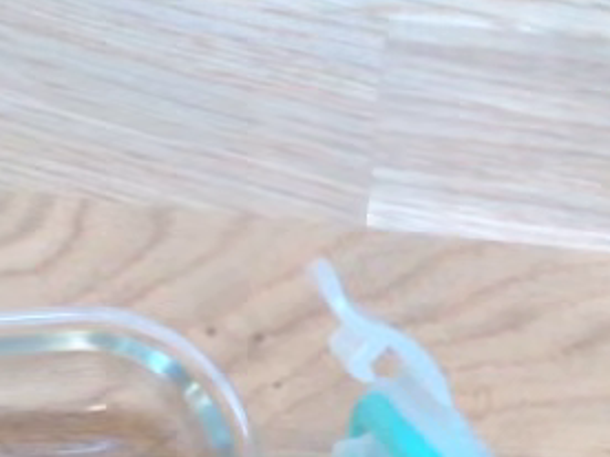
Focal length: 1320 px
From this vantage point, how far off is pixel (511, 126)? Answer in centimetres. A rough figure will do. Format: JSON
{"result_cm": 33}

From this vantage point, how far off is pixel (158, 102)? Answer in centimetres. A rough figure will do. Format: JSON
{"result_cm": 33}

From this vantage point, how far off is pixel (449, 27)? Answer in centimetres. A rough figure will do. Format: JSON
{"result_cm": 33}

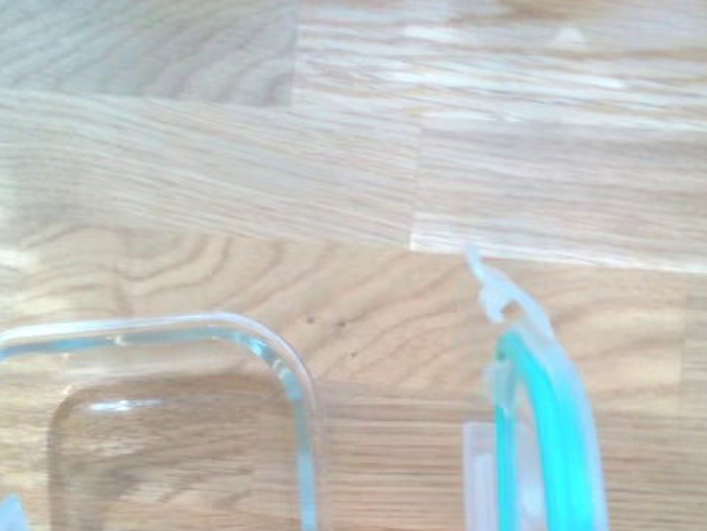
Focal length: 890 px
From this vantage point, how far off is pixel (3, 279)? Answer in centimetres. A rough figure will do. Format: JSON
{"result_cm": 35}

From this vantage point, how far off is pixel (40, 503)? Answer in centimetres. A rough figure will do. Format: JSON
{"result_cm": 33}

From this vantage point, how far off is pixel (119, 233)? Answer in centimetres. A rough figure will do. Format: JSON
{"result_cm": 34}

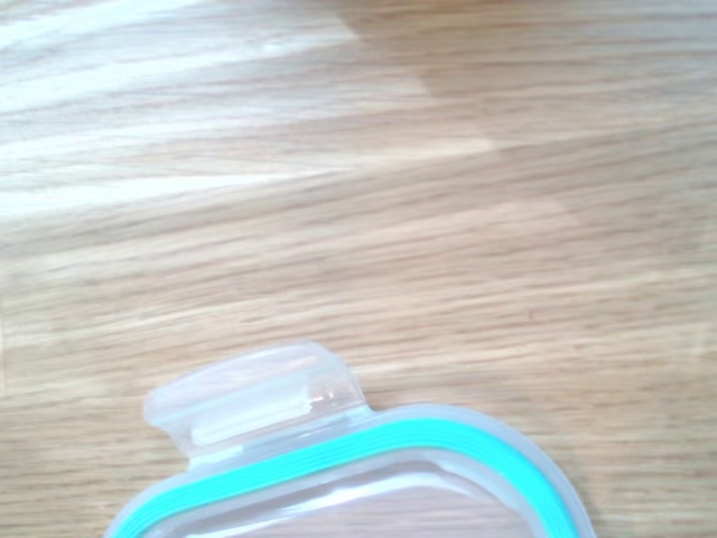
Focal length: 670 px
From this vantage point, how far off is pixel (583, 56)? Answer in centimetres. A rough figure will do. Format: JSON
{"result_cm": 16}

From this vantage point, how far off is pixel (455, 413)? Answer in centimetres. A rough figure will do. Format: JSON
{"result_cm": 16}

From this vantage point, how far off is pixel (342, 89)? Answer in centimetres. A rough figure will do. Format: JSON
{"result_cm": 17}

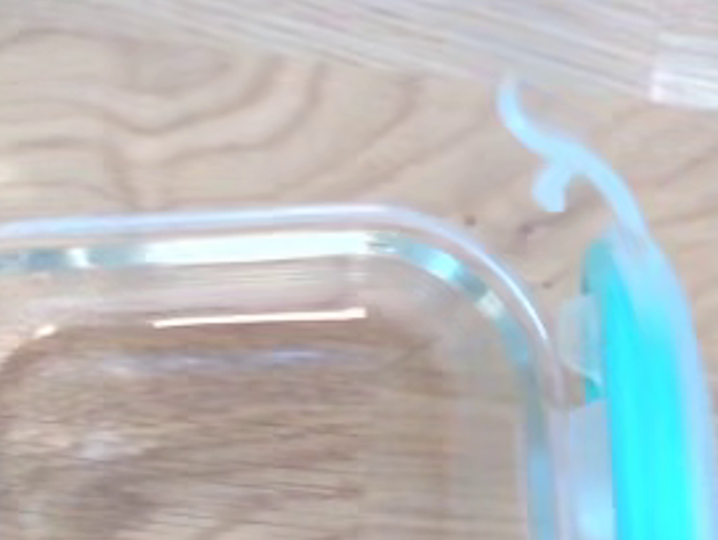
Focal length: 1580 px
From this vantage point, how far off is pixel (247, 525)? Answer in centimetres. A rough figure will do. Format: JSON
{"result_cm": 33}

From this vantage point, how far off is pixel (449, 19)? Answer in centimetres. A rough figure will do. Format: JSON
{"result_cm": 33}

From this vantage point, how far off is pixel (698, 186)? Answer in centimetres. A rough figure will do. Format: JSON
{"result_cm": 33}

